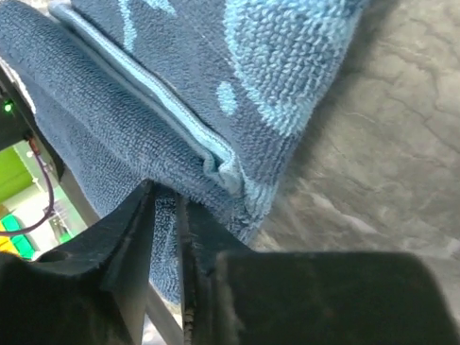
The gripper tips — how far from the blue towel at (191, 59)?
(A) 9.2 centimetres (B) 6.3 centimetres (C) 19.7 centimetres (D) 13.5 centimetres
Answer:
(B) 6.3 centimetres
